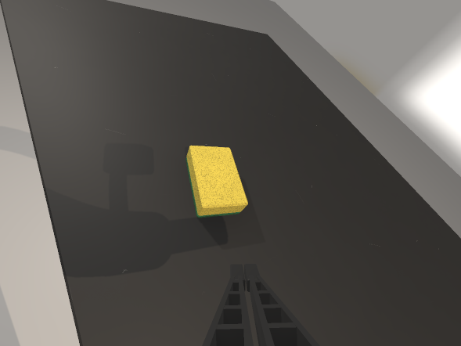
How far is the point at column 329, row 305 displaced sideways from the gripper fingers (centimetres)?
10.9 to the right

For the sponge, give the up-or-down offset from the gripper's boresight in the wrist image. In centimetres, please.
6.5 up

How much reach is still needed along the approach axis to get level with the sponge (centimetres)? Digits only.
8.9

